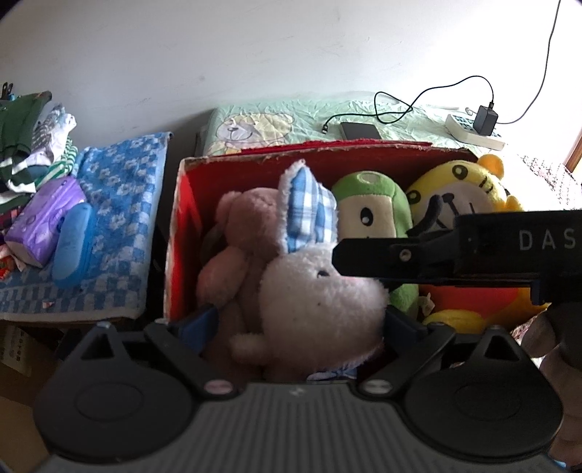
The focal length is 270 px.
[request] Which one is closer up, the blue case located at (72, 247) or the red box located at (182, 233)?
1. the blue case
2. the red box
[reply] 2.
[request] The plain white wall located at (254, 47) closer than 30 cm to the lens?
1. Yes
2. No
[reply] 2.
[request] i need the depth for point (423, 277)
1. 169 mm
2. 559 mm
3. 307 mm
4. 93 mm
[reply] 4.
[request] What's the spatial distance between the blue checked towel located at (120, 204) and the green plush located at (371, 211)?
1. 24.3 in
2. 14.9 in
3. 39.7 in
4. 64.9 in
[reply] 2.
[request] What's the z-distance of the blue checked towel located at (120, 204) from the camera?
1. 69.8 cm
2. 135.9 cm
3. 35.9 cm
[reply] 3.
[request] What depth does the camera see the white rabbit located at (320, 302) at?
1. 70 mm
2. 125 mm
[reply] 2.
